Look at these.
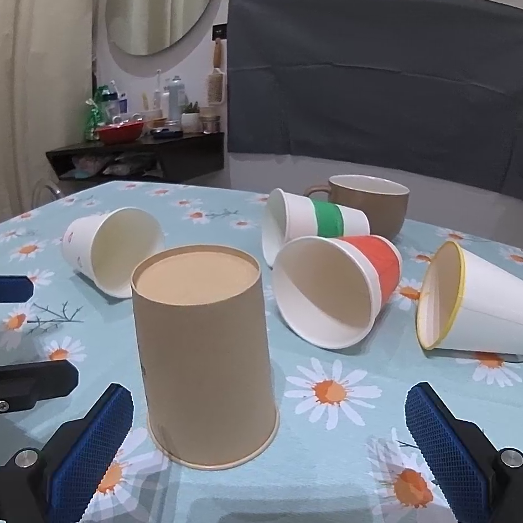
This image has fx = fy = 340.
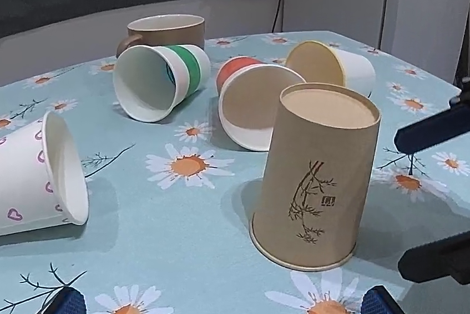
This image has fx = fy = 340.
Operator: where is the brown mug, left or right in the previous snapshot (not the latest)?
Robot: Right
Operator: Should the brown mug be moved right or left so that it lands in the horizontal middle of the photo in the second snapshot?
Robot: Right
